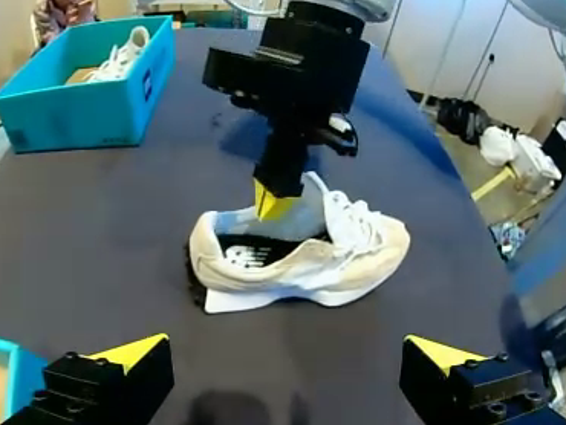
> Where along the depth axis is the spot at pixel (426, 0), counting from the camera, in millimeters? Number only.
1730
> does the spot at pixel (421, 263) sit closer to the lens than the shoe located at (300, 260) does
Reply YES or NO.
NO
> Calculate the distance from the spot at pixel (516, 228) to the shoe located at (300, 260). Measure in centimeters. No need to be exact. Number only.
121
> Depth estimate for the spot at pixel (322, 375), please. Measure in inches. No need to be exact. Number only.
13
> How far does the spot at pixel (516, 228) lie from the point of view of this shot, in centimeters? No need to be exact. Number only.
108
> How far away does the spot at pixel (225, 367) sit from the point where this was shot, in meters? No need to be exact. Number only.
0.33
